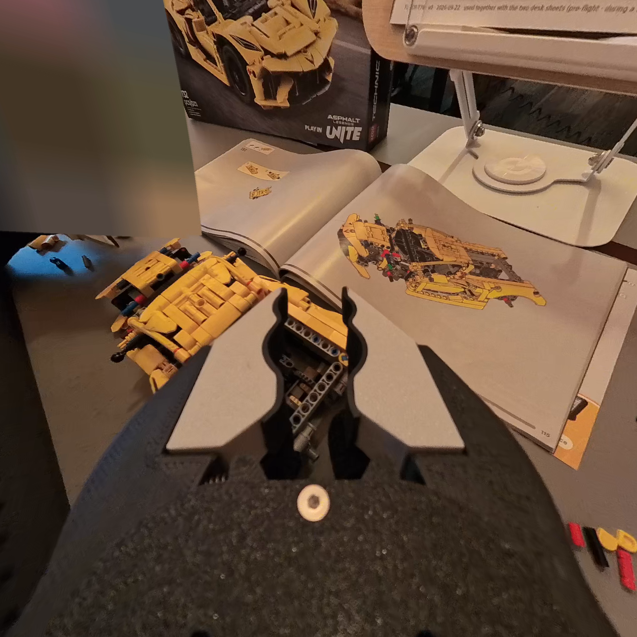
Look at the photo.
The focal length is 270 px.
point [300, 137] depth value: 41 cm
point [355, 603] to point [84, 458] dist: 25 cm
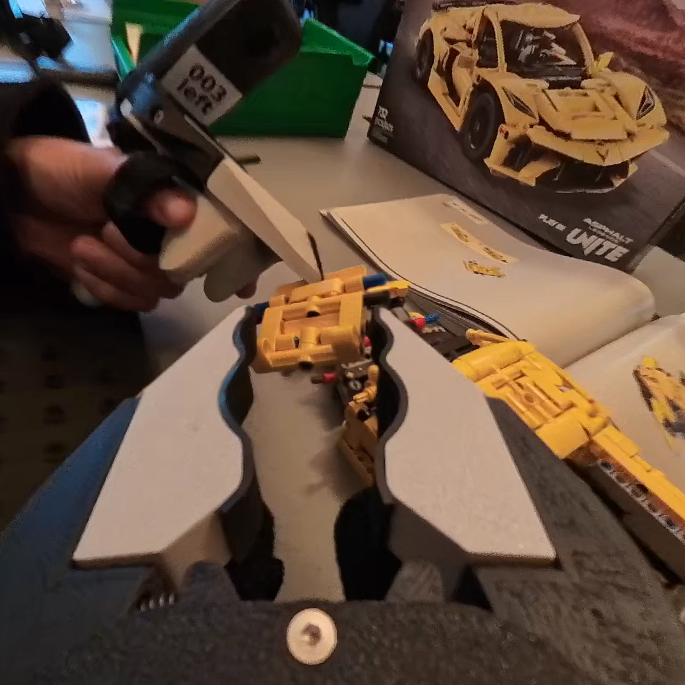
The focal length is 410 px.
point [227, 484] depth value: 7 cm
point [108, 297] to point [338, 202] dist: 29 cm
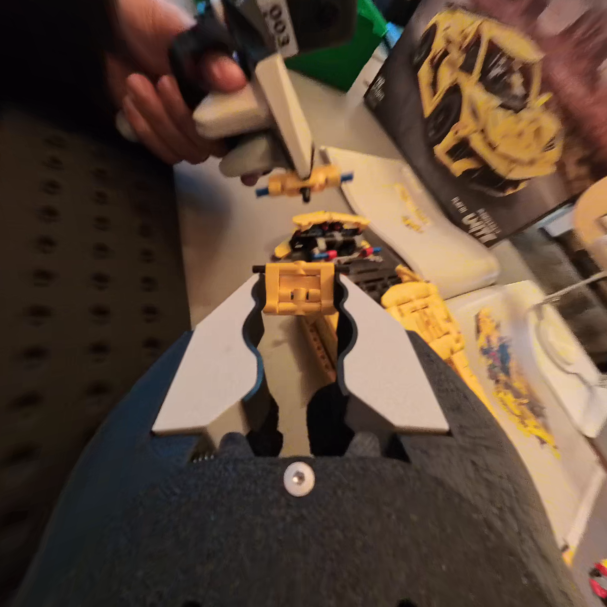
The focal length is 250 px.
point [511, 120] depth value: 36 cm
point [138, 384] to point [301, 106] dist: 46 cm
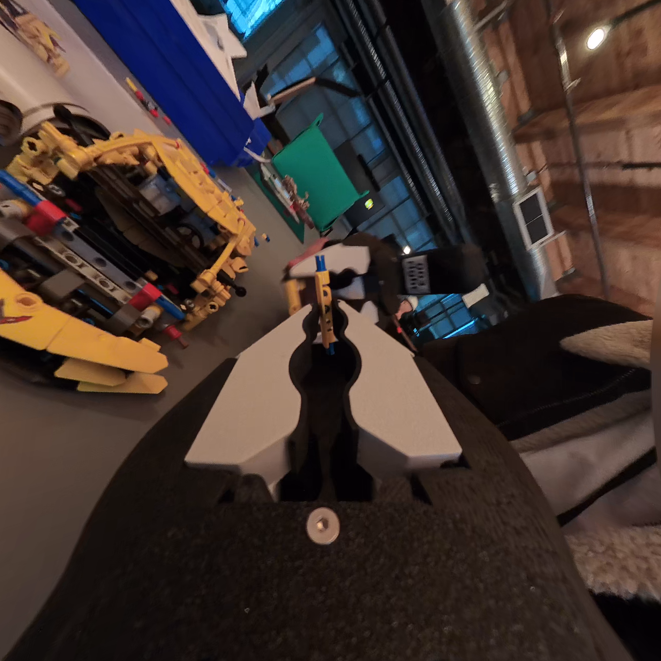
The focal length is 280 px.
point [525, 155] depth value: 375 cm
point [606, 290] to point [397, 299] dist: 415 cm
